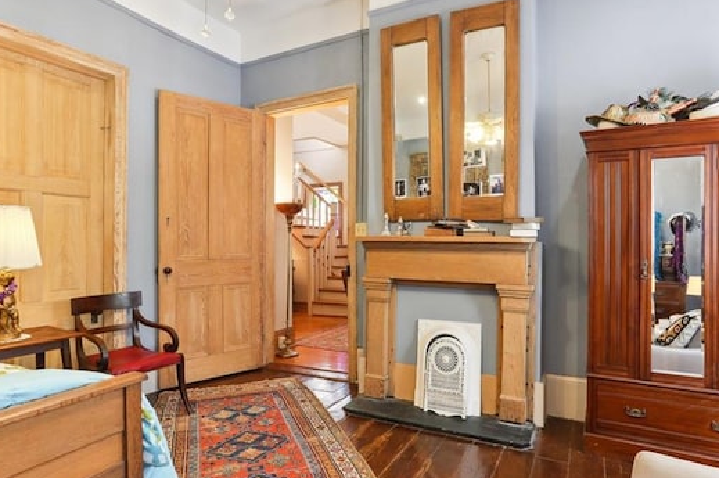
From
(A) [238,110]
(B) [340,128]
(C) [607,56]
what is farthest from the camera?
(B) [340,128]

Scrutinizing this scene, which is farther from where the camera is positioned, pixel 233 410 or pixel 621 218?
pixel 233 410

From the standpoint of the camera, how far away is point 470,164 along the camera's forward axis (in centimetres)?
287

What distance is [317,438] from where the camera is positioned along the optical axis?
256cm

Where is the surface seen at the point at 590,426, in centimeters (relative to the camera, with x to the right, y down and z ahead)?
(131, 106, 237)

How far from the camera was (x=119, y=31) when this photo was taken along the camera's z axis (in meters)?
3.22

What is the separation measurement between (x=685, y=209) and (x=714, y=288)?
43 centimetres

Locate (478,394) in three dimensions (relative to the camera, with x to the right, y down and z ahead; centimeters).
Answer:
(79, 102, 279)

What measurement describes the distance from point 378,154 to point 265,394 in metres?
2.01

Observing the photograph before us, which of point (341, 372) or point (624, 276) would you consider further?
point (341, 372)

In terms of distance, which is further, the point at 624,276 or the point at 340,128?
the point at 340,128

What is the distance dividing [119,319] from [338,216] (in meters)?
5.22

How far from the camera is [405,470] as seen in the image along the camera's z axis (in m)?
2.21

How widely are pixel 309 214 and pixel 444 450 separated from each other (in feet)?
20.3

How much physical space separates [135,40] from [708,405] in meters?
4.35

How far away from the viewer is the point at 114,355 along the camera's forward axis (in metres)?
2.86

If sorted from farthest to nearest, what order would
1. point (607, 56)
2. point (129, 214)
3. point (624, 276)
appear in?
point (129, 214) > point (607, 56) > point (624, 276)

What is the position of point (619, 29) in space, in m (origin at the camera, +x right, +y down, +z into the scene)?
(1.68, -1.34, 2.67)

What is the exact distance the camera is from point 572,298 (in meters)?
2.80

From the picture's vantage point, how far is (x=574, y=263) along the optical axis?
2.79 meters

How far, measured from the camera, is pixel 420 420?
2738mm

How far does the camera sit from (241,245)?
153 inches

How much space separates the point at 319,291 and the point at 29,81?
5056 millimetres
